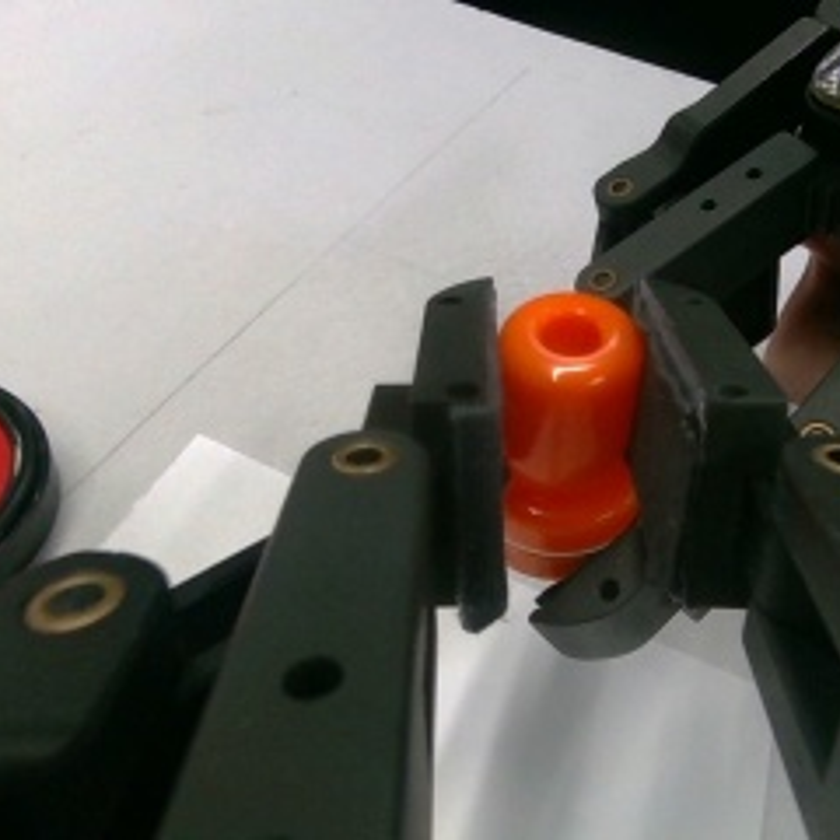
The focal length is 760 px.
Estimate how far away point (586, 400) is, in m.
0.093
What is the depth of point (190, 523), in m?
0.170
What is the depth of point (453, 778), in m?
0.144
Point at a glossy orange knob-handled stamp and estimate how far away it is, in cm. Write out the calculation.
Position in the image: (568, 337)
Opposite edges: (572, 292), (572, 568)
Apparent size = 568 - 292 = 276 px
Physical size ~ 3.6 cm
Depth = focal length * physical size / apparent size = 760 * 3.6 / 276 = 9.9 cm
